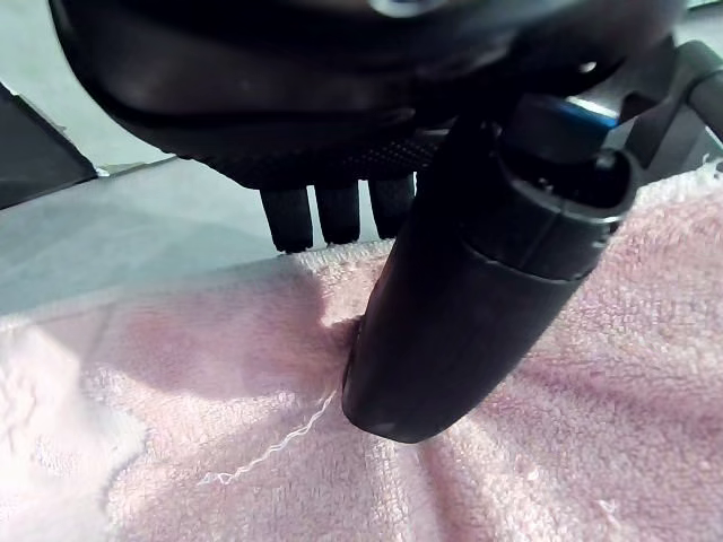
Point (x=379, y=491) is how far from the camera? About 92 mm.
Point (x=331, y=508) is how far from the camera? About 93 mm.
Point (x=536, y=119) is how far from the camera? About 47 mm.
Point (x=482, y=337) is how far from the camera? About 60 mm.
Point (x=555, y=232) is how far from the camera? About 47 mm.
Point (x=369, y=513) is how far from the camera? About 91 mm.
